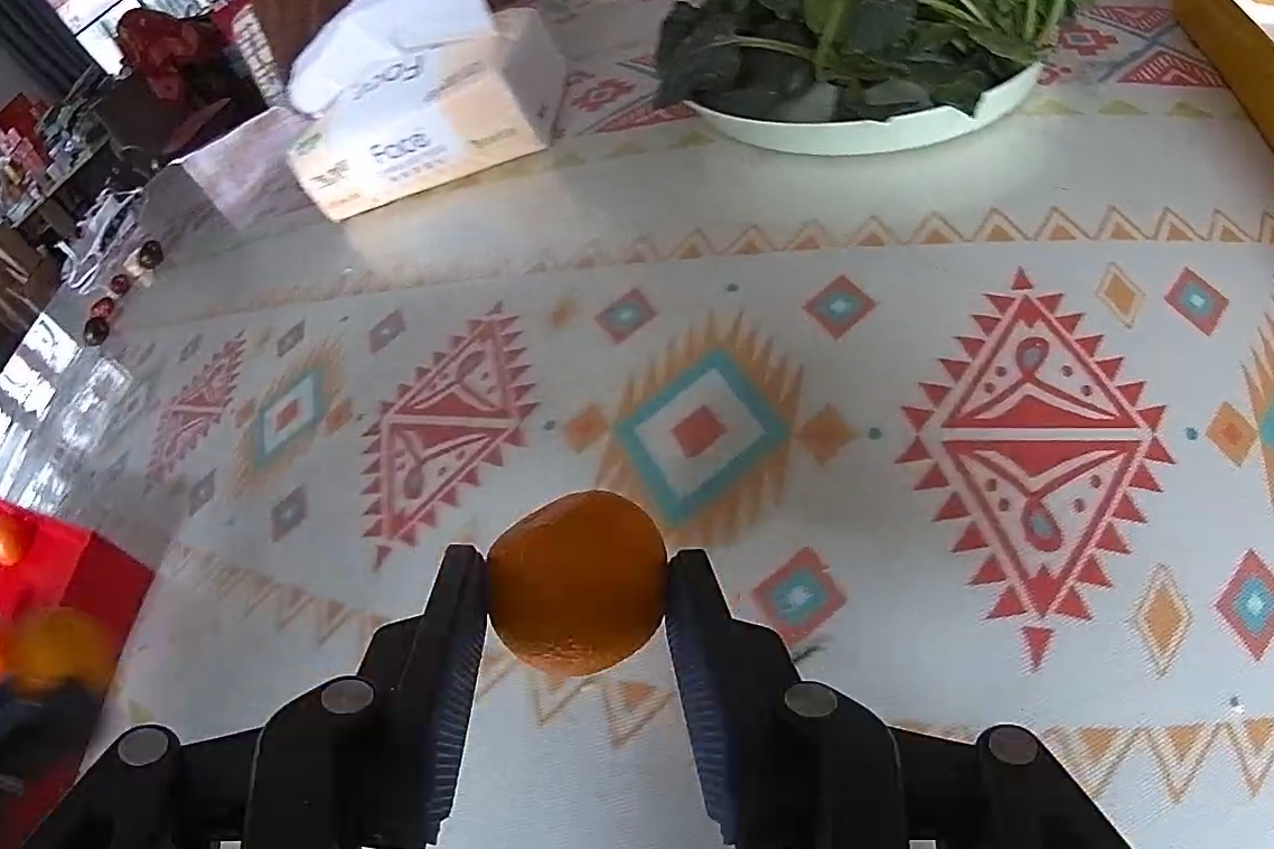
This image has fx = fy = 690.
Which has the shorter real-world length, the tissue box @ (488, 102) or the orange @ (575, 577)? the orange
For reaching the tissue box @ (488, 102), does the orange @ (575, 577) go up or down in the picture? up
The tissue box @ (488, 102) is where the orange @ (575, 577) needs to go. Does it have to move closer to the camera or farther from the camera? farther
